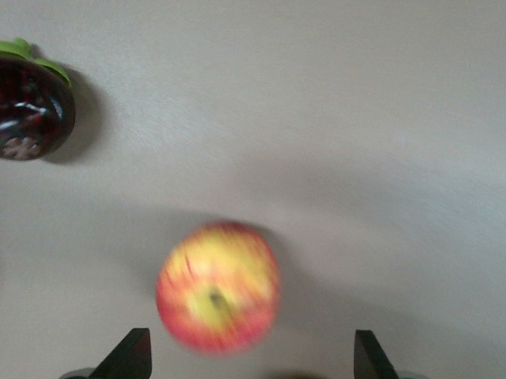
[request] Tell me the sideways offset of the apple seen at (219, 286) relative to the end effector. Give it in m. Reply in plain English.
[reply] Measured left/right from the fingertips, the apple seen at (219, 286) sits 0.018 metres left.
